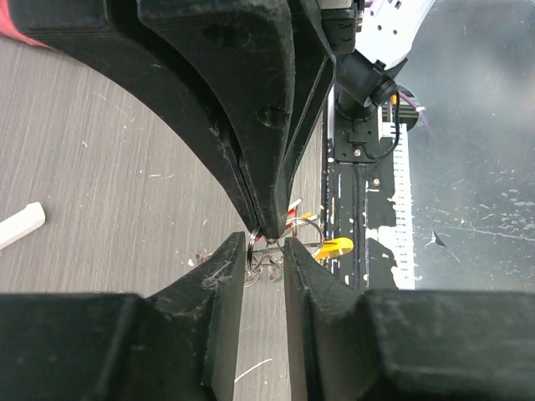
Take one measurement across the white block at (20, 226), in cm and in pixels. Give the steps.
Real span ≈ 3.3 cm
Endpoints: (13, 215), (25, 234)
Apparent span = √((25 - 13)² + (234 - 215)²) = 22 px
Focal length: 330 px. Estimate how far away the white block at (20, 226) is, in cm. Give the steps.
Distance = focal length · real span / apparent span = 330 · 3.3 / 22 = 49.5 cm
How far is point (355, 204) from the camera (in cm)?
50.2
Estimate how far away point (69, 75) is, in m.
0.575
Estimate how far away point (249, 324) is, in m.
0.465
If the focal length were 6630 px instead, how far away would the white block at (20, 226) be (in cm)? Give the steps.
Distance = focal length · real span / apparent span = 6630 · 3.3 / 22 = 994.5 cm
